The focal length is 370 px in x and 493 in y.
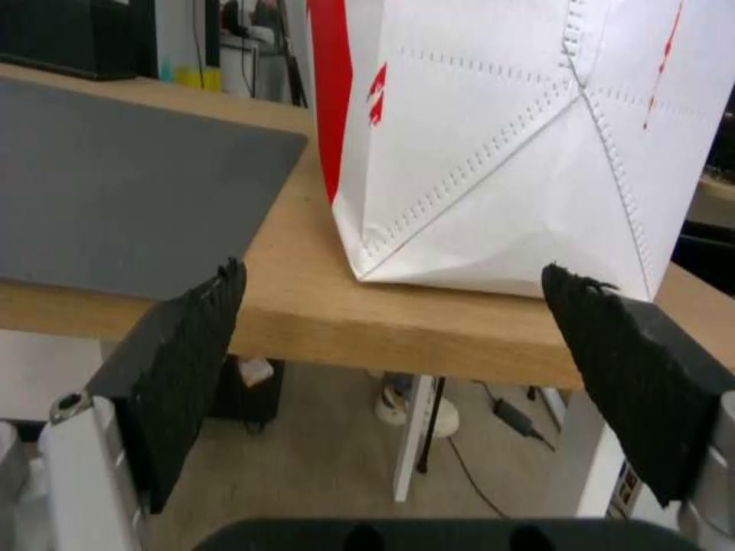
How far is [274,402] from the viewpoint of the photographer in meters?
1.183

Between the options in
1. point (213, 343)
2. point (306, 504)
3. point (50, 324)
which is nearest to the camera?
point (213, 343)

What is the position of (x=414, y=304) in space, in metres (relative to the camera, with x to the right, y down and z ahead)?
(0.024, 0.012, 0.196)

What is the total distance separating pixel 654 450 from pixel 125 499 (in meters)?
0.110

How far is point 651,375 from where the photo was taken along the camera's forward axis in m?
0.084

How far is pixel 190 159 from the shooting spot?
0.347m

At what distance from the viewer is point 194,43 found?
3.589ft

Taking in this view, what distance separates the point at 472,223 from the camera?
19.8 cm

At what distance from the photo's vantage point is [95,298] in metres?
0.171

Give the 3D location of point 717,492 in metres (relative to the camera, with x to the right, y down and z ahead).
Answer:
(0.068, 0.032, 0.072)

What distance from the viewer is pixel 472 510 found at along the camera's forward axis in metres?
1.095

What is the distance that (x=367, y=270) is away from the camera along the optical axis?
203mm

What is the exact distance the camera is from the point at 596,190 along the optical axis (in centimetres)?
19.9

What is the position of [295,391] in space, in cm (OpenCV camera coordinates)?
(-25.9, 30.5, 130.0)

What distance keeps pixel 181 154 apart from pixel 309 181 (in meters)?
0.126

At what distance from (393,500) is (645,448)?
1.084m

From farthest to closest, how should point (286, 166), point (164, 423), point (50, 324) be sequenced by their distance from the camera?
point (286, 166), point (50, 324), point (164, 423)

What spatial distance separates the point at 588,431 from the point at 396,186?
268 millimetres

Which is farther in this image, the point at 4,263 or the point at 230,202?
the point at 230,202

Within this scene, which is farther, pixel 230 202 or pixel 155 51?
pixel 155 51

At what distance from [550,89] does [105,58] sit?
0.700 meters

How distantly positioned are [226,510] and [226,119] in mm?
765

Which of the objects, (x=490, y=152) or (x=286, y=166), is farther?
(x=286, y=166)
